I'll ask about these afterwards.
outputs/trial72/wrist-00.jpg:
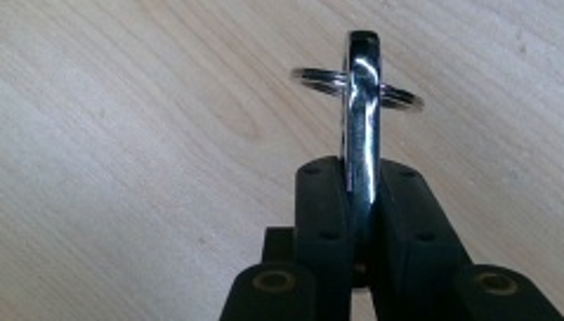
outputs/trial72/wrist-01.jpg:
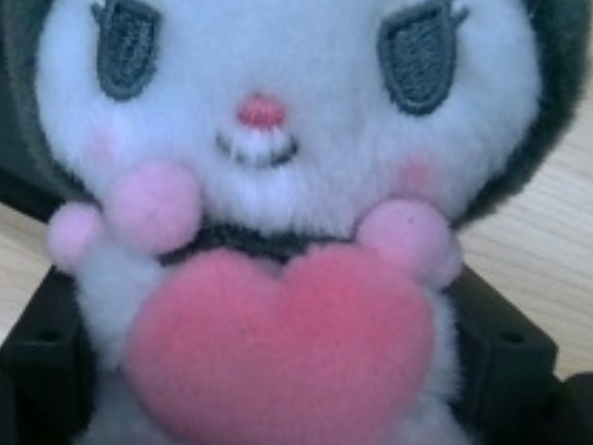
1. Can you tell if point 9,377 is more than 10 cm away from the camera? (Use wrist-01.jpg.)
no
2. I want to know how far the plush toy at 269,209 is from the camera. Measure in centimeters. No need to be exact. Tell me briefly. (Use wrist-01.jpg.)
Depth: 8 cm.
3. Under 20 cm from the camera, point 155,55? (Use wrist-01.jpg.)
yes
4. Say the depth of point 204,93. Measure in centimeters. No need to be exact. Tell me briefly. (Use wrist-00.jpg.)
It's about 18 cm away.
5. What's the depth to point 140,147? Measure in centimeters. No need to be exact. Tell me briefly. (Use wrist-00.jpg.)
I'd estimate 18 cm.
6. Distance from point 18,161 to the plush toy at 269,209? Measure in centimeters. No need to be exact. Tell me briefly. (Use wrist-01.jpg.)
They're about 20 cm apart.
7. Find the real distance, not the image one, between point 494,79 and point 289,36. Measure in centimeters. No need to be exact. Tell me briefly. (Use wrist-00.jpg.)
My estimate is 7 cm.
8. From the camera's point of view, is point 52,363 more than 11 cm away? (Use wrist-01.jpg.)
no
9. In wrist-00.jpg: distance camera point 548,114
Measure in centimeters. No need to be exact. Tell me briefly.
Depth: 17 cm.
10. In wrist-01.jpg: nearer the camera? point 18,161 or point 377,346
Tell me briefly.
Point 377,346 is the nearer one.
